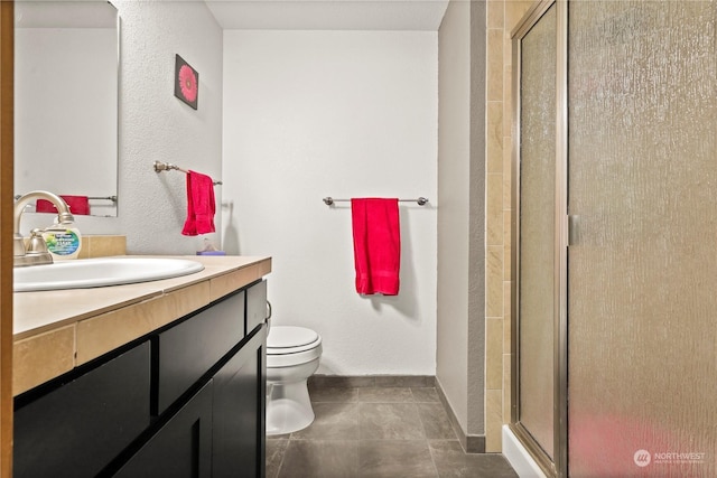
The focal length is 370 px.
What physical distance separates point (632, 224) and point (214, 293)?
0.98 m

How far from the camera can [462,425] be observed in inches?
64.5

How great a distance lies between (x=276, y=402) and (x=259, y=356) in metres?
0.77

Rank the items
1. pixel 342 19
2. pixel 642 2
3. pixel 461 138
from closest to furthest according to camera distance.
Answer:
pixel 642 2 < pixel 461 138 < pixel 342 19

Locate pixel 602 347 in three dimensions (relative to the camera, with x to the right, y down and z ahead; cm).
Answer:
(67, 30, 102)

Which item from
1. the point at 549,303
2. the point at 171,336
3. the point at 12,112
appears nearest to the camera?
the point at 12,112

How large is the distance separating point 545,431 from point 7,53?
5.29 feet

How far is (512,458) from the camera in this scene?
1.48 m

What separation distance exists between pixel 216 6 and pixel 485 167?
5.55 feet

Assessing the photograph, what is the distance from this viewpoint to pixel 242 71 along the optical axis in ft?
7.41

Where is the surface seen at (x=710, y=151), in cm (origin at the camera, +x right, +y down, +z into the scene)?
(69, -17, 72)

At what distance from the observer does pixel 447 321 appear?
1.99 meters

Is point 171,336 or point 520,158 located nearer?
point 171,336

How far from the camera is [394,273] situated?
2.15m

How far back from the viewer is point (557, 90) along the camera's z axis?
124 centimetres

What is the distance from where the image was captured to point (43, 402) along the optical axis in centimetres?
35

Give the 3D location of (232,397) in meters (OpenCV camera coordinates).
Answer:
(-0.30, 0.38, 0.89)

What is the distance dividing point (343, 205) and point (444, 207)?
602 mm

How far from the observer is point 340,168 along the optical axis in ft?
7.42

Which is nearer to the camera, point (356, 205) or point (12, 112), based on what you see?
point (12, 112)

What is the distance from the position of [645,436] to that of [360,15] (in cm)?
221

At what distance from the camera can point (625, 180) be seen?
932mm

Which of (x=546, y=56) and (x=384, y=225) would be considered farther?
(x=384, y=225)
